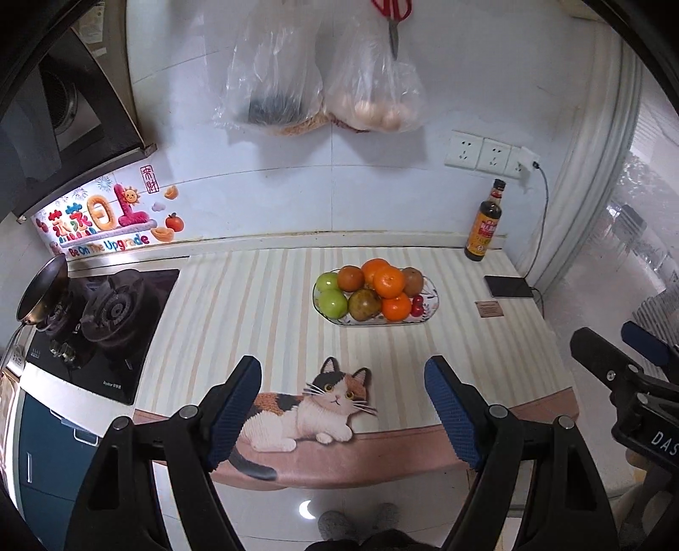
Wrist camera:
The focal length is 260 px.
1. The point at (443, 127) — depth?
The depth is 465 millimetres.
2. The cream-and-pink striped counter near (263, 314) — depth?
The depth is 552 millimetres.
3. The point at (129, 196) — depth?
The depth is 512 millimetres.
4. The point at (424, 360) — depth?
The depth is 485 millimetres.
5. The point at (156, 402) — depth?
The depth is 393 millimetres.
